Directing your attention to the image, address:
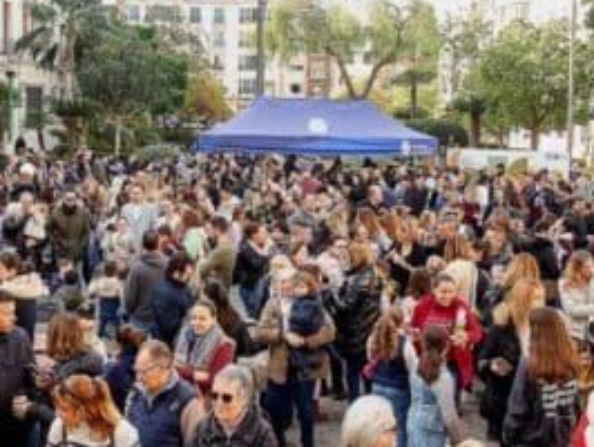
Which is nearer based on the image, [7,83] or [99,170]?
[99,170]

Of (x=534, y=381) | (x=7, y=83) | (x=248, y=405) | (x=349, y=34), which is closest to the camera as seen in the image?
(x=248, y=405)

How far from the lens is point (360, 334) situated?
26.6ft

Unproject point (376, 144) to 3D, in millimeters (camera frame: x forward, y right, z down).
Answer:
(15935, 1348, -1371)

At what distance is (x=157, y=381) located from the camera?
4.97 metres

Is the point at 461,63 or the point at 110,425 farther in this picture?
the point at 461,63

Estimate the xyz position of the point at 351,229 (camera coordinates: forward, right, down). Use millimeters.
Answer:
(11616, 672, 63)

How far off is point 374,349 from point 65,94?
139 ft

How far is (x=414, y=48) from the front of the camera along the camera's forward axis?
55.6 m

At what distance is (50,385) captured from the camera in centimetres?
570

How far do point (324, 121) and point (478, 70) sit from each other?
28.9 meters

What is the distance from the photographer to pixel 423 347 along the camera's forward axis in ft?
19.4

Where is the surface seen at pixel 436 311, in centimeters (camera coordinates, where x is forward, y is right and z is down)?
(717, 106, 67)

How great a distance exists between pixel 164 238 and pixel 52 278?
4990 millimetres

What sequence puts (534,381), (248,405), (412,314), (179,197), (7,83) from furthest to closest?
1. (7,83)
2. (179,197)
3. (412,314)
4. (534,381)
5. (248,405)

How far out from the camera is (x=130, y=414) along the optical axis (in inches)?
203

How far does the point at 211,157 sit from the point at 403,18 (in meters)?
28.3

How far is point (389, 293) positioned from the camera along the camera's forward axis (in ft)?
27.7

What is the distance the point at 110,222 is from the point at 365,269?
5.71m

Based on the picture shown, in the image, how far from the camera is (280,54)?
60954mm

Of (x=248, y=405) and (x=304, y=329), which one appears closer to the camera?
(x=248, y=405)

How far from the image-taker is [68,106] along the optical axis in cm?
4020

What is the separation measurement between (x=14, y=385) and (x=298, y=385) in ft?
9.10
